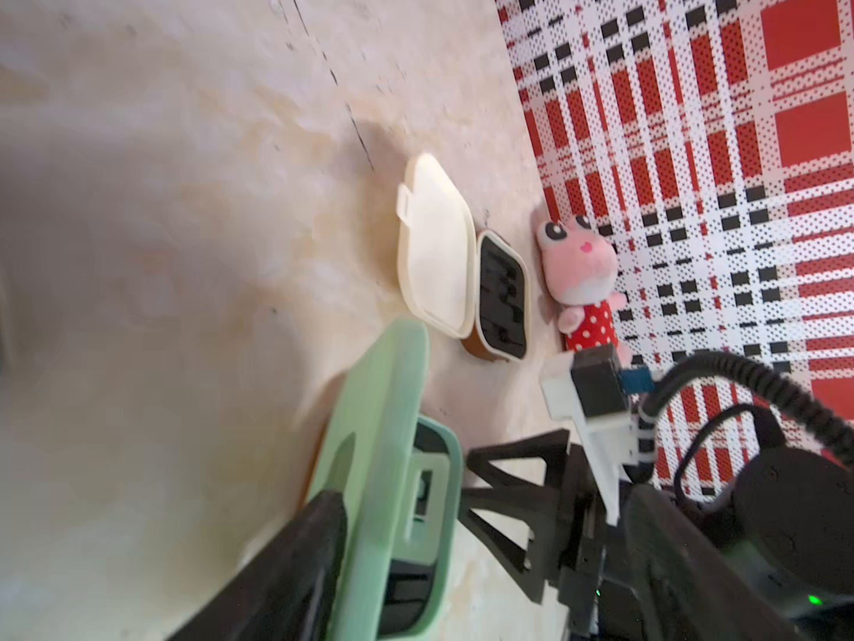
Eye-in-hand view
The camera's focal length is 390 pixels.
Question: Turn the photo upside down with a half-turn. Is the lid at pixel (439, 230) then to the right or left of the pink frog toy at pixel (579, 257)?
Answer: right

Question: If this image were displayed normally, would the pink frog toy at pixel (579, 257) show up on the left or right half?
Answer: right

